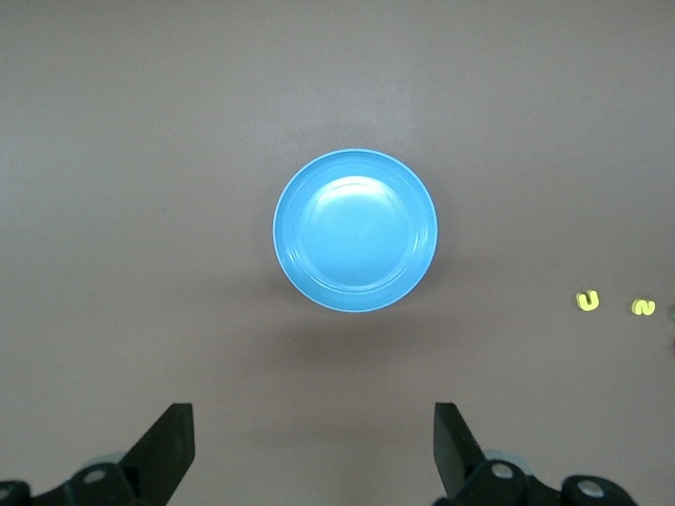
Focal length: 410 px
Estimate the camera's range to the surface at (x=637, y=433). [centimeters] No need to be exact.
55
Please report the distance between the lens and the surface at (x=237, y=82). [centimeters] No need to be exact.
49
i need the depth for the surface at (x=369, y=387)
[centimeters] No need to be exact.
55
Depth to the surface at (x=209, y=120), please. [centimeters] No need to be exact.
50
